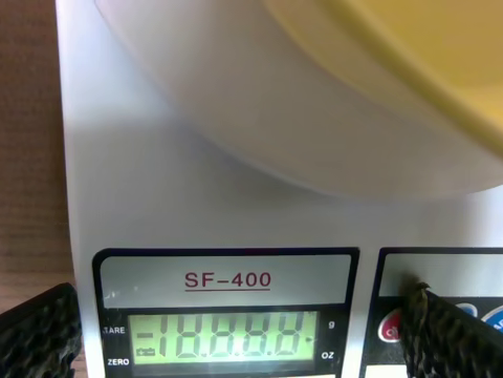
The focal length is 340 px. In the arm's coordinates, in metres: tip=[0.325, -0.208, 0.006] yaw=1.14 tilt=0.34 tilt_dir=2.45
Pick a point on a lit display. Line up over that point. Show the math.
Lit display: at (236, 336)
Spot straight below the gripper: (244, 310)
Gap right in the picture ~ -0.002 m
Gap up in the picture ~ -0.007 m
Picture right, in the arm's axes = (cos(yaw), sin(yaw)) = (cos(1.14), sin(1.14)) = (0.418, 0.909)
Picture up, in the arm's axes = (-sin(yaw), cos(yaw)) = (-0.909, 0.418)
Move = gap right * picture right + gap up * picture up = -0.002 * (0.418, 0.909) + (-0.007) * (-0.909, 0.418) = (0.006, -0.005) m
Target = tip + move = (0.325, -0.208) + (0.006, -0.005) = (0.331, -0.213) m
Distance to move = sqrt(0.006**2 + (-0.005)**2) = 0.008 m
Lined up already (within 0.02 m)? 0.008 < 0.02, so yes
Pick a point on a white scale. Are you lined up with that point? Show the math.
White scale: at (223, 210)
Spot straight below the gripper: (244, 310)
Gap right in the picture ~ -0.006 m
Gap up in the picture ~ 0.030 m
Picture right, in the arm's axes = (cos(yaw), sin(yaw)) = (cos(1.14), sin(1.14)) = (0.418, 0.909)
Picture up, in the arm's axes = (-sin(yaw), cos(yaw)) = (-0.909, 0.418)
Move = gap right * picture right + gap up * picture up = -0.006 * (0.418, 0.909) + 0.030 * (-0.909, 0.418) = (-0.030, 0.007) m
Target = tip + move = (0.325, -0.208) + (-0.030, 0.007) = (0.295, -0.201) m
Distance to move = sqrt((-0.030)**2 + 0.007**2) = 0.031 m
Lined up (within 0.02 m)? 0.031 >= 0.02, so no
